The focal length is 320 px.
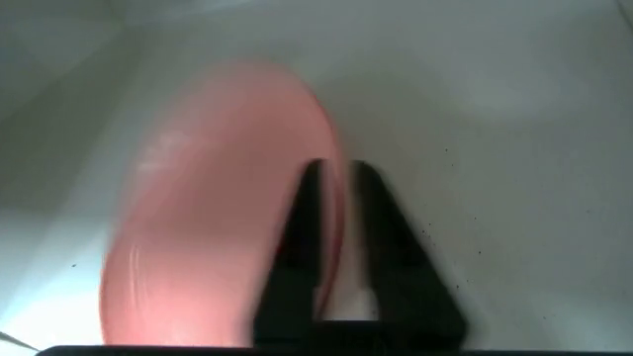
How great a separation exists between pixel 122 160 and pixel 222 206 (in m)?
0.167

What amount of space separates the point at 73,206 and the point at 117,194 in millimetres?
41

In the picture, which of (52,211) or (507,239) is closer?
(507,239)

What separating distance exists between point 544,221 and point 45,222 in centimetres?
35.3

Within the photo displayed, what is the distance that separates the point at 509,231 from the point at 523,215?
12 millimetres

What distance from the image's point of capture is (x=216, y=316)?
15.4cm

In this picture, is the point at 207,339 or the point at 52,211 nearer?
the point at 207,339

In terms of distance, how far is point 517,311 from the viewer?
0.131 meters

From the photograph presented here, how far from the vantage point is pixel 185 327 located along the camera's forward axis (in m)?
0.158

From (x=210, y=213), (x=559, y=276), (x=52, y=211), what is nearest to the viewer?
(x=559, y=276)

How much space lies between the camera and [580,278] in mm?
134

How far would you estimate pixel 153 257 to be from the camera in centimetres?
18.3

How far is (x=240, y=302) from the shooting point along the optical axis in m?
0.152

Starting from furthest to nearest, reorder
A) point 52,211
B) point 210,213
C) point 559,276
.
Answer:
point 52,211 > point 210,213 > point 559,276

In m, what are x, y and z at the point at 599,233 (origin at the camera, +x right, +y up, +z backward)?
(0.130, -0.024, -0.145)

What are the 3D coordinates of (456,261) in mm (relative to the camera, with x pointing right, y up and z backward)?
(67, -38, -152)

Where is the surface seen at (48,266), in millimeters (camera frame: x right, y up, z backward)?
(-190, -61, -231)

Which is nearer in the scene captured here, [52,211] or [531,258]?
[531,258]

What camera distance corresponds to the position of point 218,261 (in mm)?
167

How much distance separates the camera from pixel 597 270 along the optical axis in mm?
134

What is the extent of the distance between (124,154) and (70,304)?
5.54 inches

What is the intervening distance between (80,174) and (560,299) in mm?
360

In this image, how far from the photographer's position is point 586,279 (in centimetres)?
13.3
